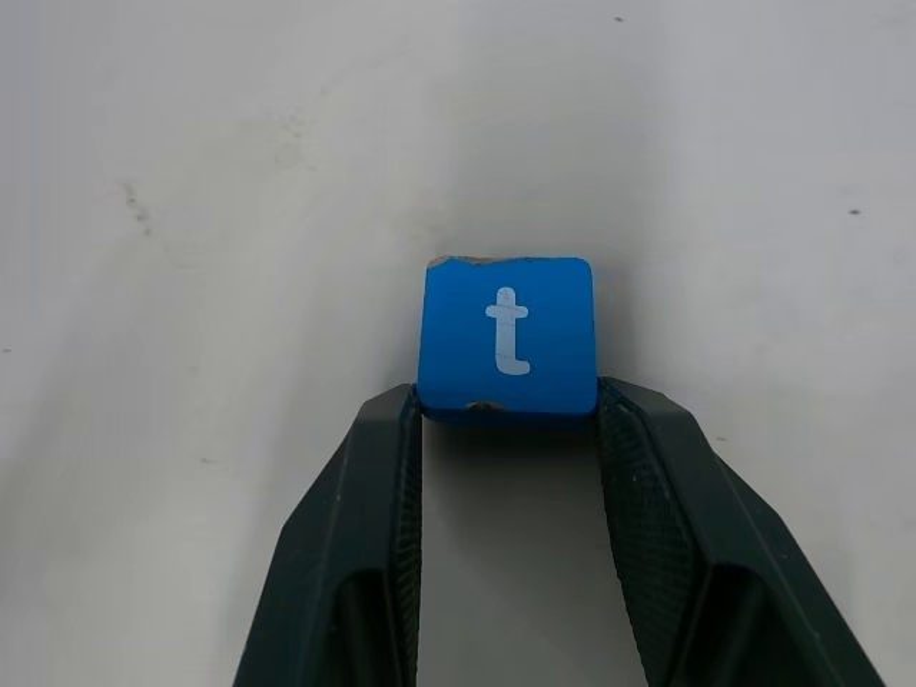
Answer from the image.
true width of the block: 0.028 meters
